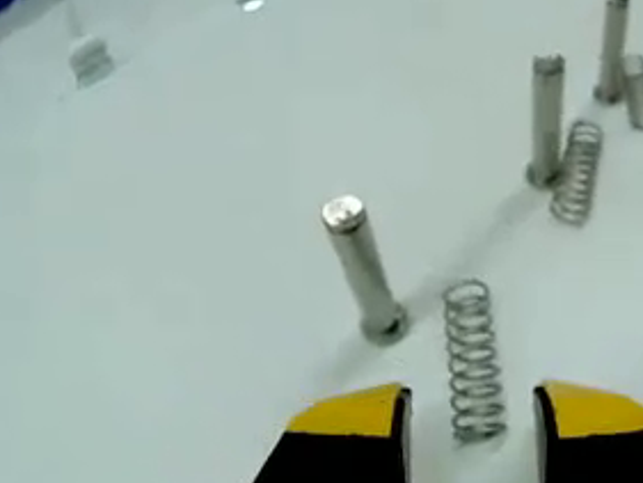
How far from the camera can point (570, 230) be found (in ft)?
0.553

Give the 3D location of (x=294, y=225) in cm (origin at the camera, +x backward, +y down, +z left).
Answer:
(-21.3, -0.7, 1.2)

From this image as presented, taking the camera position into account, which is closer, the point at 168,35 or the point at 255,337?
the point at 255,337

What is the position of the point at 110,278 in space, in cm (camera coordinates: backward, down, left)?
(-22.3, 2.1, 10.5)

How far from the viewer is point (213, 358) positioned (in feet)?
0.589

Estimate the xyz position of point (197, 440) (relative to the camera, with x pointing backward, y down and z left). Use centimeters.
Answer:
(-15.9, 7.0, 4.7)

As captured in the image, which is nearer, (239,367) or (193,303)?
(239,367)

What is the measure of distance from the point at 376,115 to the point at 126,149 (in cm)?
16.7

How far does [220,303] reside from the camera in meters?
0.196

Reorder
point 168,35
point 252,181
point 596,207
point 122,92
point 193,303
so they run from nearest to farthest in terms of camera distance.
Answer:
point 596,207, point 193,303, point 252,181, point 122,92, point 168,35

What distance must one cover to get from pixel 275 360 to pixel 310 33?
0.259 metres

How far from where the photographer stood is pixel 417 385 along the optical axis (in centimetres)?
15.0

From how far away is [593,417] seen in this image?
0.080m

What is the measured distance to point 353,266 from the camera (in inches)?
5.31

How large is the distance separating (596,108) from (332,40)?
192 mm

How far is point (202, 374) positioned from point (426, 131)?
153 millimetres

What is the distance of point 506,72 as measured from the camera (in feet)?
0.812

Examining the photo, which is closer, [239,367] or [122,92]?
[239,367]

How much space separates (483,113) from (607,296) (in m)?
0.120

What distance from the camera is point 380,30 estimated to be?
31.7 cm

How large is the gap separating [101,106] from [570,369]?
37.2 centimetres

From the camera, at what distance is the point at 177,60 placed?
375 mm

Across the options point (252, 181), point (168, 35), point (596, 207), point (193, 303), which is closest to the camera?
point (596, 207)
